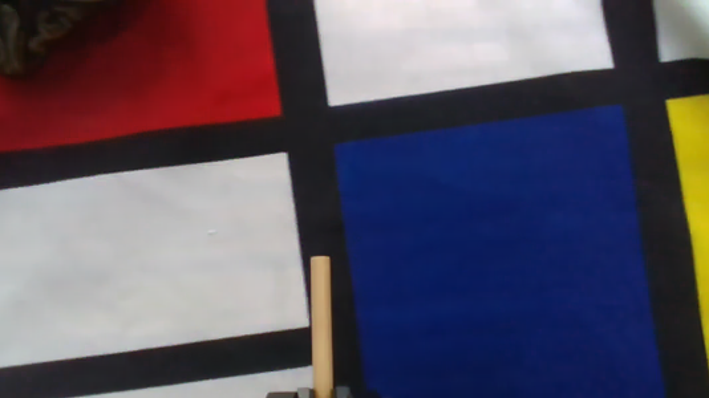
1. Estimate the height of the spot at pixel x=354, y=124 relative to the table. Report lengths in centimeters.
0.0
